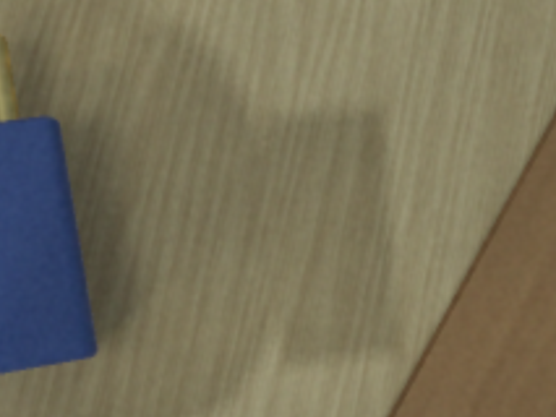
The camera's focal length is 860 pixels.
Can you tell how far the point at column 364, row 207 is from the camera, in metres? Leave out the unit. 0.173
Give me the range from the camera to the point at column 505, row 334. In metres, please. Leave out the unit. 0.175
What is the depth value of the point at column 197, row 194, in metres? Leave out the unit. 0.163
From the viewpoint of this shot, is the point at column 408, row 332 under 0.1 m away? no
